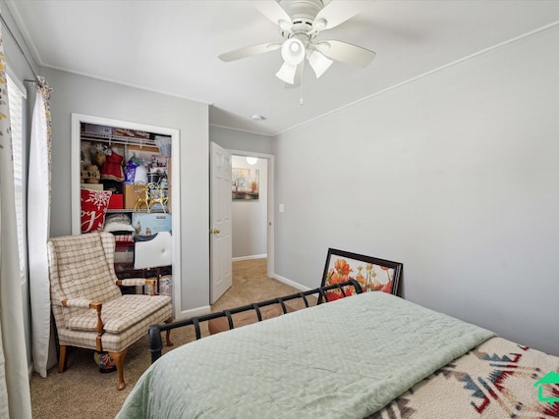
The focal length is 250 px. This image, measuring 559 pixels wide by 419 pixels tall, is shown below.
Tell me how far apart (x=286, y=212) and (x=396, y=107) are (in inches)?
85.1

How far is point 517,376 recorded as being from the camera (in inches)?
40.7

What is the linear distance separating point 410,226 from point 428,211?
0.73 ft

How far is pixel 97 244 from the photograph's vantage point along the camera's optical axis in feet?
7.53

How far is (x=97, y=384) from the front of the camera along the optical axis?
1800 mm

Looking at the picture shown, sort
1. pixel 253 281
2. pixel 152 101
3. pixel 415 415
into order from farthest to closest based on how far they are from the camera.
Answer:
pixel 253 281
pixel 152 101
pixel 415 415

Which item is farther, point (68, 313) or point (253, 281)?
point (253, 281)

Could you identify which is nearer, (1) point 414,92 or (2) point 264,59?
(2) point 264,59

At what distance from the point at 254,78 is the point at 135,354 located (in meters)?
2.72

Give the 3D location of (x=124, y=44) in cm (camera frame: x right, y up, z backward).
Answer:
(-117, 124, -185)

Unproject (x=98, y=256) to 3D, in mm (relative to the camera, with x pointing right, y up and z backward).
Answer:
(-1681, -437, -2272)

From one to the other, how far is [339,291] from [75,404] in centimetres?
249

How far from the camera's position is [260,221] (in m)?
6.03

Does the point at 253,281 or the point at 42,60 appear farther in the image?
the point at 253,281

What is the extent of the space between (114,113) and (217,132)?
1523 mm

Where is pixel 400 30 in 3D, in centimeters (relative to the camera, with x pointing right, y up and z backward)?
(82, 122, -177)

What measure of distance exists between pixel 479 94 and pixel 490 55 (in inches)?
10.9

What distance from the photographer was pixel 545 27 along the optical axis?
1.77m

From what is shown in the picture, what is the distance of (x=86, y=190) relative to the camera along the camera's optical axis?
2.44 m

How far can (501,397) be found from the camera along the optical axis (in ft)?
3.02

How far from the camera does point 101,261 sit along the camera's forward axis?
2.28 m

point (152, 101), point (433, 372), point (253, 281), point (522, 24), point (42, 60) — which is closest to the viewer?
point (433, 372)

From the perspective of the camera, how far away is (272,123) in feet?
12.1
